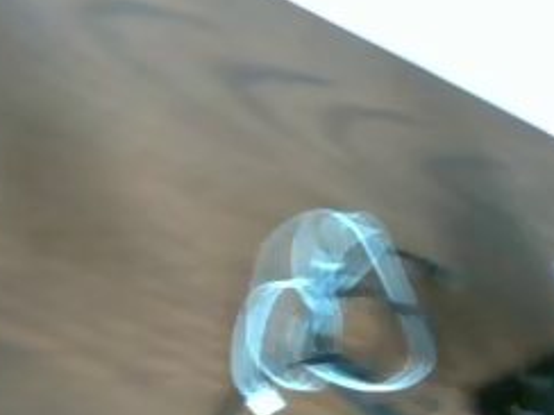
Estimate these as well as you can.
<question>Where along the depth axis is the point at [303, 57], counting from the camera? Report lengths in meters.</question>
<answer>About 0.620 meters.</answer>
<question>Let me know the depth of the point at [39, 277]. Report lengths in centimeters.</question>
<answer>43.8 centimeters, roughly.</answer>
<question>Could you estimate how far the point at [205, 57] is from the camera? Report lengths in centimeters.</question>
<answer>The point at [205, 57] sits about 56.8 centimeters away.</answer>
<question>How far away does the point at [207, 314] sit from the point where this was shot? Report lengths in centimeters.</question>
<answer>That's 48.4 centimeters.</answer>
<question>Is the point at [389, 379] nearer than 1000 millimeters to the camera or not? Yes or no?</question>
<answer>yes</answer>
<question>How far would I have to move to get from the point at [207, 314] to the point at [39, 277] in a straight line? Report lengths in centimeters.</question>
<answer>Approximately 10.9 centimeters.</answer>
